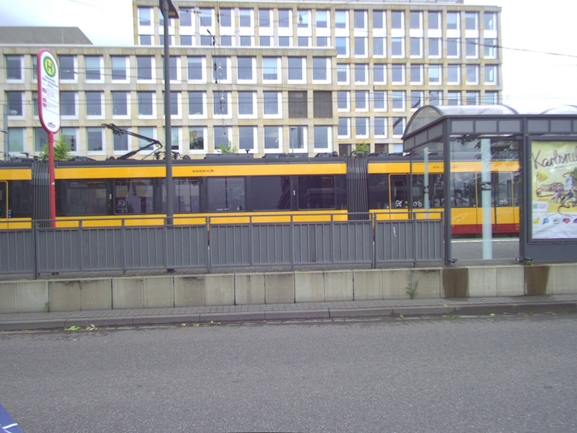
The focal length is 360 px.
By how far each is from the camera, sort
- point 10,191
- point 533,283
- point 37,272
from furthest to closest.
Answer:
1. point 10,191
2. point 533,283
3. point 37,272

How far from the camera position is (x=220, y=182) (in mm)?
16093

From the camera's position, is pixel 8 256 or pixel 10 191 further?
pixel 10 191

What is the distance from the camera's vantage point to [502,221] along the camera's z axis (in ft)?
48.8

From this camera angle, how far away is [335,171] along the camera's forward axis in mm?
14244

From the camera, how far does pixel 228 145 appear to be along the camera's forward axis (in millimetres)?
32471

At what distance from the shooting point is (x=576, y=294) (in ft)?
21.3

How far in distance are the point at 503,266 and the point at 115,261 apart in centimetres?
652

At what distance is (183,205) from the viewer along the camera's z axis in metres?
15.6

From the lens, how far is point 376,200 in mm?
14405

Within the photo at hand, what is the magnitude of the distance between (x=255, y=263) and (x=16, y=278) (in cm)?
398

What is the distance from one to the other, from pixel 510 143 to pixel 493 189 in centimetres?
260

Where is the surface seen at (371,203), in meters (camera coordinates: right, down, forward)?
(3.26, -0.50, 14.44)

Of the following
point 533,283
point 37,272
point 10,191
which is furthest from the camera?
point 10,191

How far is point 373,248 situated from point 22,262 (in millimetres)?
5849

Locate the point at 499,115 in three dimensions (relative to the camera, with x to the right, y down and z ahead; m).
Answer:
(3.68, -1.72, 6.54)

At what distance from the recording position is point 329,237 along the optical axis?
6181 millimetres

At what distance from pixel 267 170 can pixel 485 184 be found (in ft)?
28.5

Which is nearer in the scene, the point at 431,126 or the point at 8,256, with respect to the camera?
the point at 8,256

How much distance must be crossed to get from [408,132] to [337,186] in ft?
28.3

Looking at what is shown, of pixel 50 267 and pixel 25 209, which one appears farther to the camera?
pixel 25 209

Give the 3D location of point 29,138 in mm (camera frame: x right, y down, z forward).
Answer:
(-27253, -8028, 36234)

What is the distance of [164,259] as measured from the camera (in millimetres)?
5862
